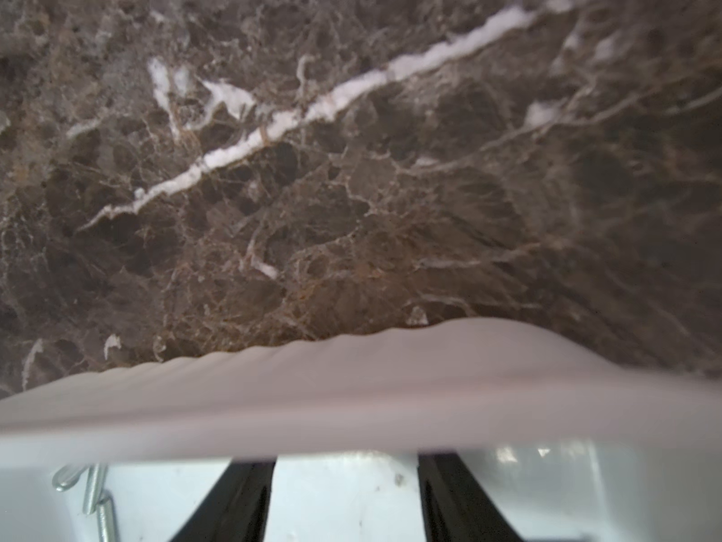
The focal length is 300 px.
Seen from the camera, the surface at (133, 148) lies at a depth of 11.1 cm.
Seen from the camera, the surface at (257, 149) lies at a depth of 10.2 cm.
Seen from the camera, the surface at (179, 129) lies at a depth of 10.7 cm.
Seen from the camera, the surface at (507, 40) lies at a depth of 8.7 cm.
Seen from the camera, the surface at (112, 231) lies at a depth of 11.7 cm.
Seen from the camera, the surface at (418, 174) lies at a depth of 9.4 cm.
